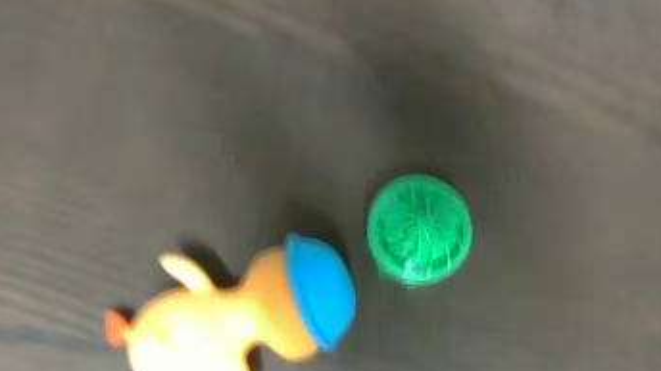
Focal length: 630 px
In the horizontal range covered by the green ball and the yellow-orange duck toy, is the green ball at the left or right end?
right
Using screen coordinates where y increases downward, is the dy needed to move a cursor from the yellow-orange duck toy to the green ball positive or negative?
negative
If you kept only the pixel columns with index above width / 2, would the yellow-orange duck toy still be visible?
no
